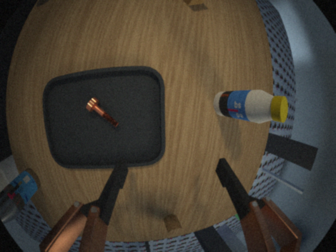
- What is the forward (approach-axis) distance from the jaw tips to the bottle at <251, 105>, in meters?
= 0.025
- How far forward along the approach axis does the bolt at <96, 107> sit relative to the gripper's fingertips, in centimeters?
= 4.2
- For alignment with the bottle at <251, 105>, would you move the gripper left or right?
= right
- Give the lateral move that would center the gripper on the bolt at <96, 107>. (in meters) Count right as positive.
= -0.095
